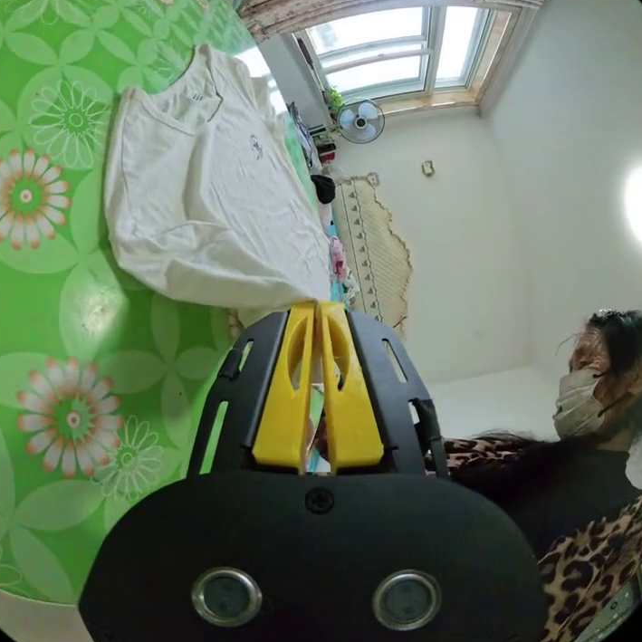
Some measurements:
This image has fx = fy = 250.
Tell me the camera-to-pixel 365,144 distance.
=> About 3.12 m.
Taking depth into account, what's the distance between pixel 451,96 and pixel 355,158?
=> About 1.80 m.
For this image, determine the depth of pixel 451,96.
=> About 2.48 m.
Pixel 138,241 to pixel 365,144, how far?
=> About 3.93 m.
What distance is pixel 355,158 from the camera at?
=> About 3.21 m.
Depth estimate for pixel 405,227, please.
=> About 3.18 m.
